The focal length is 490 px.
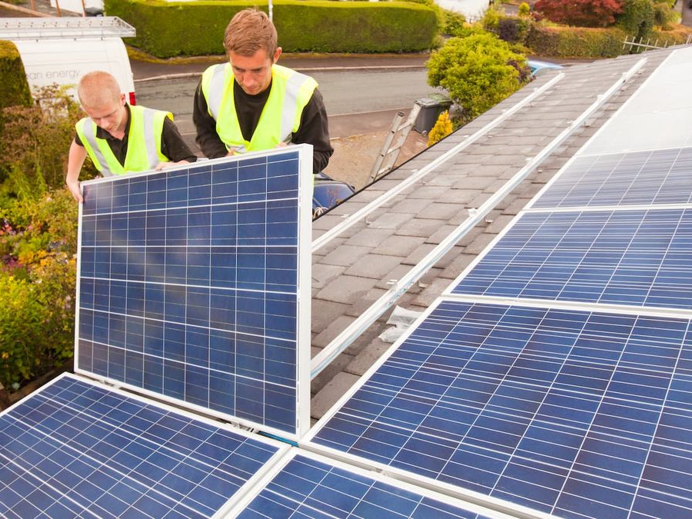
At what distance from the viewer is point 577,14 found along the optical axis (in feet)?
149

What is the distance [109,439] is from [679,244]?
4009 millimetres

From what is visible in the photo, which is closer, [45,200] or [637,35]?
[45,200]

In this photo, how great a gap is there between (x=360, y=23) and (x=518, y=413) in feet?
121

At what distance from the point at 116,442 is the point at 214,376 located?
0.64 m

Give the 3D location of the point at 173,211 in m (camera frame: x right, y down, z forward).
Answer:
(-1.23, -0.35, 3.49)

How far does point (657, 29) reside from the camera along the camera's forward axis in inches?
1841

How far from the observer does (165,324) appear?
11.2 ft

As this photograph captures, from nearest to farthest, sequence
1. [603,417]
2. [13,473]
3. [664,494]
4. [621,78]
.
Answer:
[664,494] → [603,417] → [13,473] → [621,78]

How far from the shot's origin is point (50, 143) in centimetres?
1130

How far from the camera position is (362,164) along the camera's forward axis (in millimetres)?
19527

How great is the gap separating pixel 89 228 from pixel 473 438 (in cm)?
357

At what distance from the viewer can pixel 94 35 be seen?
1285cm

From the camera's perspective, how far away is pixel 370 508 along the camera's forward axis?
2013 millimetres

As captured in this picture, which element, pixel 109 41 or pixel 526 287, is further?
pixel 109 41

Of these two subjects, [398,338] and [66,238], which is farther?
[66,238]

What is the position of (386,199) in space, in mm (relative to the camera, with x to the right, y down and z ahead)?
(539, -800, 6563)

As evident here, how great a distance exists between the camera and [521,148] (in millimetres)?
7982

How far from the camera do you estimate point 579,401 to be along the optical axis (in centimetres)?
233

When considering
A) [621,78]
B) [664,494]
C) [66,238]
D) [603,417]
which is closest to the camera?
[664,494]

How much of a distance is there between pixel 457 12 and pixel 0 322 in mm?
50172

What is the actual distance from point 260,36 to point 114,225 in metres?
1.91

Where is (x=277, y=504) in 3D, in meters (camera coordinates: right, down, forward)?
(-0.30, 1.07, 2.15)
